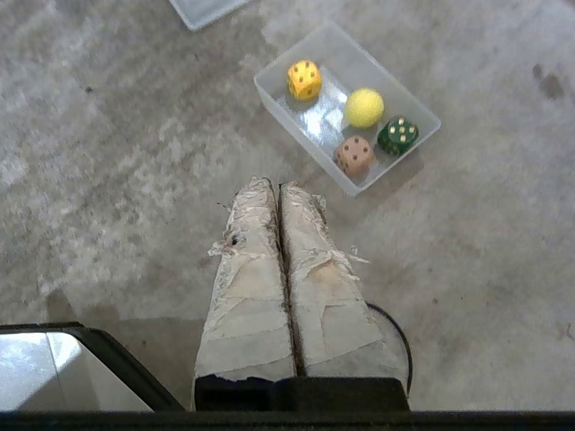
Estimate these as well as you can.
- How much is the width of the tennis ball?
- Approximately 6.4 cm
- what's the real distance the pinkish-brown die located at (353, 155) to the dark green die located at (398, 136)
- Approximately 8.2 cm
- Jaw opening for the yellow die located at (304, 79)?
- Approximately 6.2 cm
- How far should the jaws open to grab the dark green die located at (398, 136)?
- Approximately 5.6 cm
